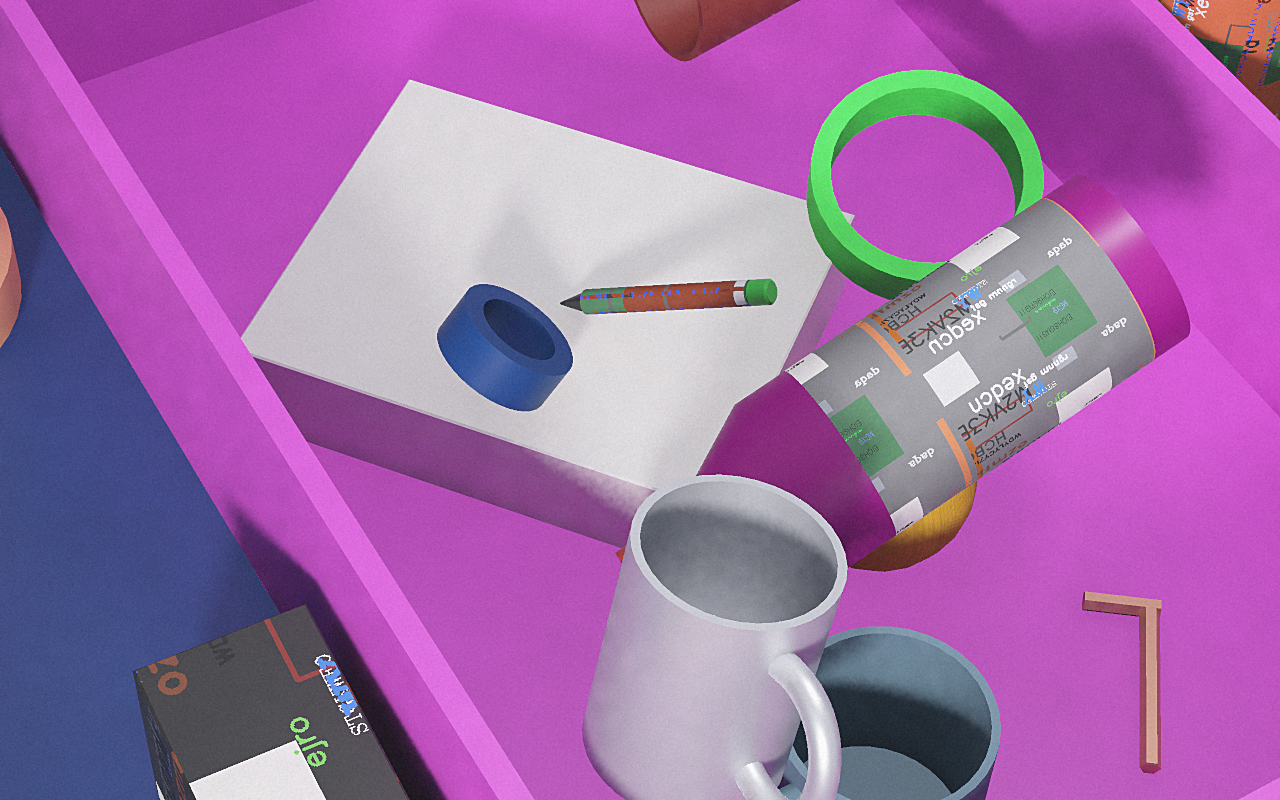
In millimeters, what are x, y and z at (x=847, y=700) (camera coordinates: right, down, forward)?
(73, 106, 943)

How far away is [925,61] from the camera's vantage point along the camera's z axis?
3.945 feet

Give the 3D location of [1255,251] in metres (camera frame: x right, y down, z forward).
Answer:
(0.241, -0.058, 1.048)

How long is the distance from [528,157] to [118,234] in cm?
18.0

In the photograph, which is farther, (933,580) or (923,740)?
(933,580)

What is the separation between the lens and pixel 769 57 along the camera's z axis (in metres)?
1.20

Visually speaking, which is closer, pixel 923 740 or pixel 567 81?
pixel 923 740

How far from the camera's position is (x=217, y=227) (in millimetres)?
1124

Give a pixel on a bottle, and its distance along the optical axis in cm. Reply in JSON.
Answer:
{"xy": [960, 369], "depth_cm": 90.2}

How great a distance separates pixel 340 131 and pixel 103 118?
0.10 m

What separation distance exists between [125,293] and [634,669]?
31.5 cm

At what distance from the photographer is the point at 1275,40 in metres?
1.06

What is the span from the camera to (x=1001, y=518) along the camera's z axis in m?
1.04

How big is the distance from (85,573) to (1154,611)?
0.40m

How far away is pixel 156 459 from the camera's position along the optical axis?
105.0 centimetres

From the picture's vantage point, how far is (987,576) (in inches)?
40.26

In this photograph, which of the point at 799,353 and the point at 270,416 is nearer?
the point at 270,416

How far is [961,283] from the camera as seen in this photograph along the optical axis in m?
0.92
